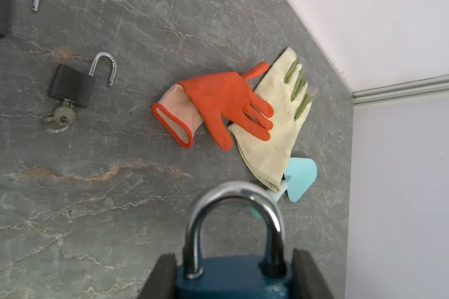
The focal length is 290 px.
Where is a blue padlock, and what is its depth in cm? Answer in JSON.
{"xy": [232, 297], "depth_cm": 7.8}
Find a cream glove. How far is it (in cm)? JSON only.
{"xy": [283, 85], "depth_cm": 51.8}
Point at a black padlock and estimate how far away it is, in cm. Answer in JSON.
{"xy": [71, 85], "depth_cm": 25.4}
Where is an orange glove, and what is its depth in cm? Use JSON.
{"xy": [221, 94], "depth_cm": 36.9}
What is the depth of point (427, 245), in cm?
60.7
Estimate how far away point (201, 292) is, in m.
0.078
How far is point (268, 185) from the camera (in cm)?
43.5
